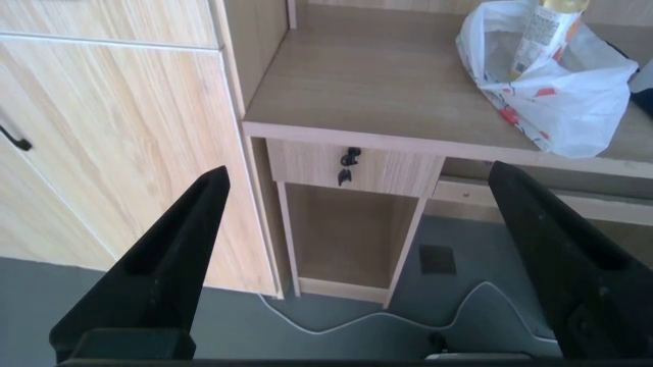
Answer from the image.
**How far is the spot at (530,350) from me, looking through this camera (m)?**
0.97 m.

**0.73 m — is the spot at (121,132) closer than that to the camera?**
Yes.

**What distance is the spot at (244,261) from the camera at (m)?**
0.87 m.

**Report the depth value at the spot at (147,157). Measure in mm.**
620 mm.

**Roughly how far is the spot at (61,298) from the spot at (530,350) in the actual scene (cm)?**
145 cm.

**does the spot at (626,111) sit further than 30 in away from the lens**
No.

